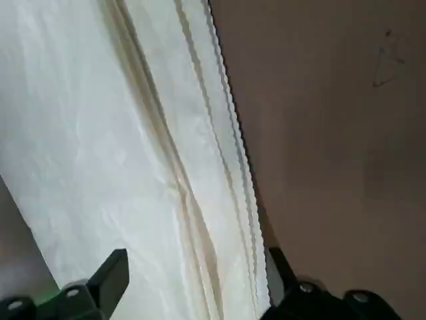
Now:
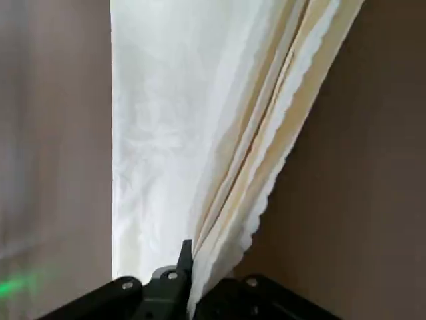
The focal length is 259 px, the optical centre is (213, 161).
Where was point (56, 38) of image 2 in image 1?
out of view
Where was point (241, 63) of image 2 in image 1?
out of view
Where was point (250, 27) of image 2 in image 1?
out of view
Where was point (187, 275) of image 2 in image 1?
on the gripper
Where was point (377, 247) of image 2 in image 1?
out of view
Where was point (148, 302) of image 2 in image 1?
on the gripper
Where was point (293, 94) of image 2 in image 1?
out of view
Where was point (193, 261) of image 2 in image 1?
on the gripper
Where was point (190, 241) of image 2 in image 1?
on the gripper
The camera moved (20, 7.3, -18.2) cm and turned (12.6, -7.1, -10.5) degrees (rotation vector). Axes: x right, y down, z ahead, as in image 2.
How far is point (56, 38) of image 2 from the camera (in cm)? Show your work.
In image 1: out of view, so can't triangulate
Depth by eye ≈ 49.1 cm
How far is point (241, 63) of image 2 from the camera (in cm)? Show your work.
In image 1: out of view, so can't triangulate
Depth by eye ≈ 23.4 cm
